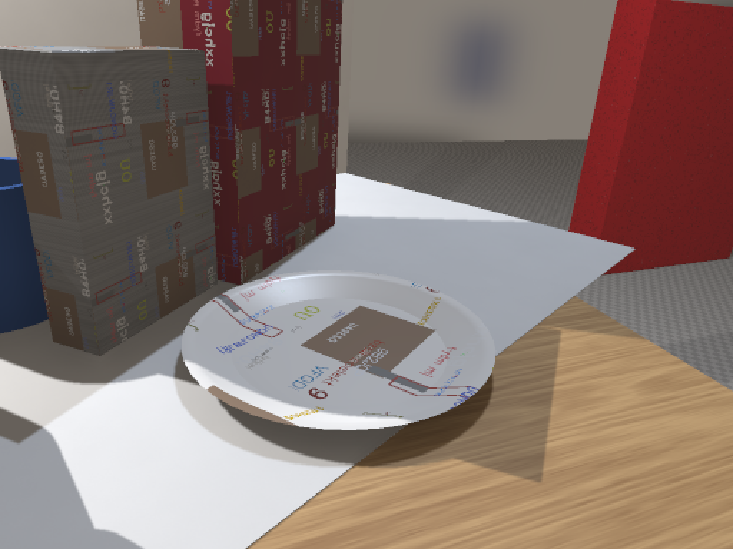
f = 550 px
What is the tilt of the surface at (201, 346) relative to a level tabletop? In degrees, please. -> approx. 25 degrees
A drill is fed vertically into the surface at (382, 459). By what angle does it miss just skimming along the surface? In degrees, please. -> approx. 90 degrees
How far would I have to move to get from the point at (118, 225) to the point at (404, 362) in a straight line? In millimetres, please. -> approx. 161 millimeters
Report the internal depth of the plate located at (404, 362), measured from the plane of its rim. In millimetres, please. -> approx. 9 millimeters
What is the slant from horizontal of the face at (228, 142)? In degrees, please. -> approx. 90 degrees
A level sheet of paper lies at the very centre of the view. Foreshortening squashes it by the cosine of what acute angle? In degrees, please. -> approx. 67 degrees
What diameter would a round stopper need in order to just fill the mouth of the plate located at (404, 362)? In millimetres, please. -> approx. 156 millimeters
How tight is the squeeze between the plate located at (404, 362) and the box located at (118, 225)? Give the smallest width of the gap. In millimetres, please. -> approx. 25 millimeters
